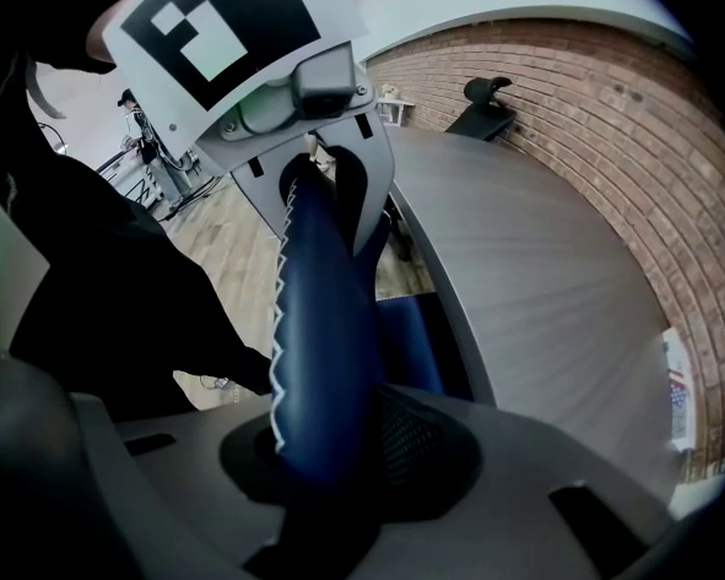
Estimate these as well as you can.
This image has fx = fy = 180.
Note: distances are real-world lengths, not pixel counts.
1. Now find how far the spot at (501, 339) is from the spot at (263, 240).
1422 mm
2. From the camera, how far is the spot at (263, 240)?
1212 mm
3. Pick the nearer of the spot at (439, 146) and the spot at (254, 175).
the spot at (254, 175)
